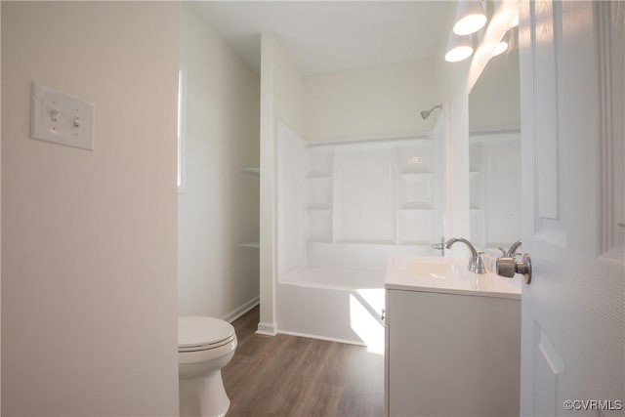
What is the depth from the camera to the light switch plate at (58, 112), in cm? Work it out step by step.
Edge pixels: (33, 82), (91, 150)
Real size across the line of sight ≈ 19.5 cm
Size in the image = √((91 - 33)² + (150 - 82)²) = 89 px
Focal length ≈ 250 px
Distance from the camera = focal length × real size / size in the image = 250 × 19.5 / 89 = 54.8 cm
